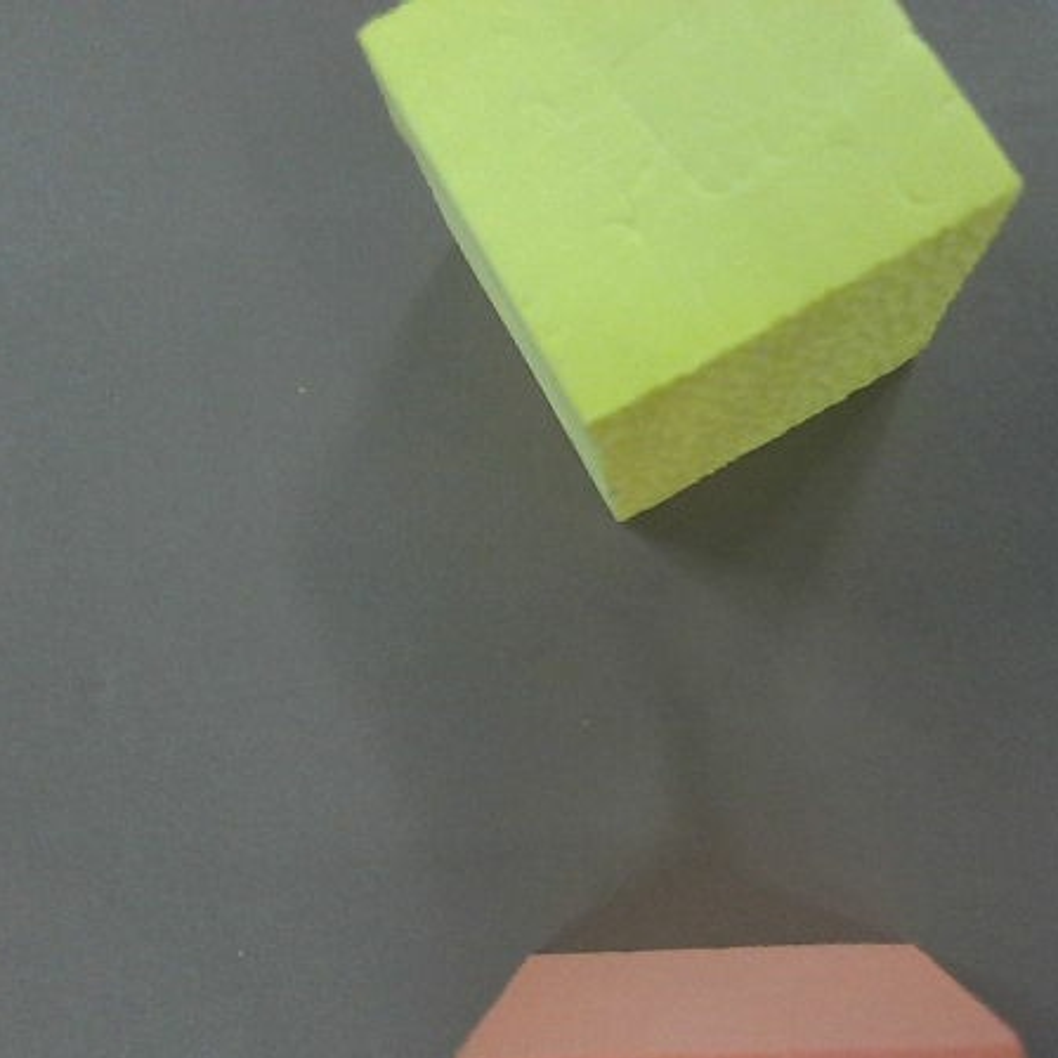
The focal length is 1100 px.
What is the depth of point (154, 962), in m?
0.187
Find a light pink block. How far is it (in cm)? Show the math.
Pixel: (813, 1037)
Opposite edges: (468, 1039), (1016, 1039)
Size in the image = 1016 - 468 = 548 px
Real size ≈ 6.1 cm
Distance = focal length × real size / size in the image = 1100 × 6.1 / 548 = 12.2 cm
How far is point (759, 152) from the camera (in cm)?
13.4
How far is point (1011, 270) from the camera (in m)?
0.193
